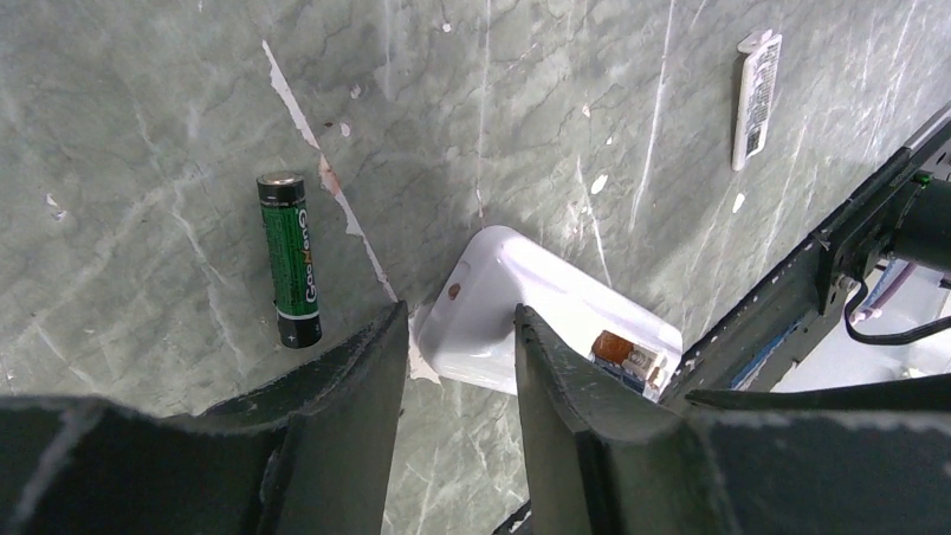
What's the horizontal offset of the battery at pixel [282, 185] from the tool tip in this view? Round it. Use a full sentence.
The left/right displacement of the battery at pixel [282, 185] relative to the tool tip is 4 centimetres to the left.
